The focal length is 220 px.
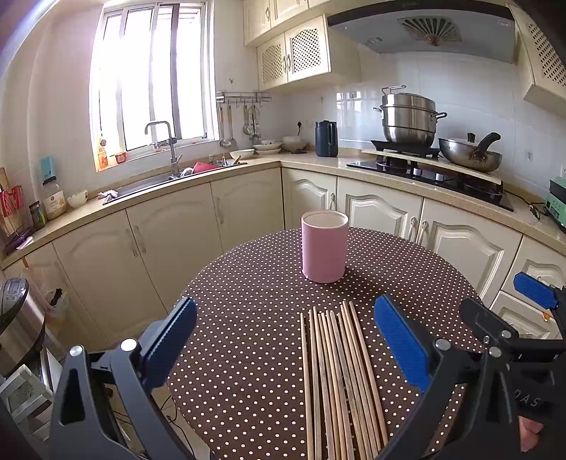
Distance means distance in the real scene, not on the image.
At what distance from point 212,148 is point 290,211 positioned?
31.16 inches

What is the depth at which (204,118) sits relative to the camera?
1.438 meters

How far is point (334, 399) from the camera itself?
0.193 meters

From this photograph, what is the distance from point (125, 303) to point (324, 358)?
110.1cm

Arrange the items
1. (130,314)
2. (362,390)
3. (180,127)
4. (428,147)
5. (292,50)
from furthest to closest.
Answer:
(180,127)
(292,50)
(130,314)
(428,147)
(362,390)

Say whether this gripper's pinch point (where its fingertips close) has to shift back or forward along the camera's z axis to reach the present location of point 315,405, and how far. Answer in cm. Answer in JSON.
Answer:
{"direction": "forward", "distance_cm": 5.8}

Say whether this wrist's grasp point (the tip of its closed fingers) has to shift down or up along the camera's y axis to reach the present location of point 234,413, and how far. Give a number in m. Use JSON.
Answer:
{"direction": "down", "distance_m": 0.167}

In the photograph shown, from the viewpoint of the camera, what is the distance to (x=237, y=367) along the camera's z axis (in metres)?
0.243

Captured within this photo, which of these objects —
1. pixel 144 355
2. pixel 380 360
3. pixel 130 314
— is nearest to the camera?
pixel 144 355

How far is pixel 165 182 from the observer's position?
93.6 centimetres

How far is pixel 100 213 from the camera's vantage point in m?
0.693

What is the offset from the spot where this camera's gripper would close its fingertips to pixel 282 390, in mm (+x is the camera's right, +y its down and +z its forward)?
(-2, 148, 82)

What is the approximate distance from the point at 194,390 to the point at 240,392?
6.1cm

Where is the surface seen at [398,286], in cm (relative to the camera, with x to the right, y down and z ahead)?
(21.1, 9.3, 35.9)

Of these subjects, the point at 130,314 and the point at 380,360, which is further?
the point at 130,314

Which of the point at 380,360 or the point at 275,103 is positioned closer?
the point at 380,360

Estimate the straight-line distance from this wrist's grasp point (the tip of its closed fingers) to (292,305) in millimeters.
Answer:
229

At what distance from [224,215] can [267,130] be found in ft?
3.287

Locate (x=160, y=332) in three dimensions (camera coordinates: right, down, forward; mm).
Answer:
(-54, 41, 77)

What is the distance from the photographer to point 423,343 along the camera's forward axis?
66mm

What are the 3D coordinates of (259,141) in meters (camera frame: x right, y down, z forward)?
(-0.205, -0.777, 1.662)

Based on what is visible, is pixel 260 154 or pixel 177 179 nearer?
pixel 177 179

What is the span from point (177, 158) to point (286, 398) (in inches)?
59.78

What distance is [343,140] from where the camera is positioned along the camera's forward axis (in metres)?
1.499

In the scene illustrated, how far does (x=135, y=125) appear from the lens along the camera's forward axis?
1138mm

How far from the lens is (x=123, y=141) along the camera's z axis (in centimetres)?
111.1

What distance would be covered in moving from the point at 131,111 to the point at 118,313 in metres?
1.338
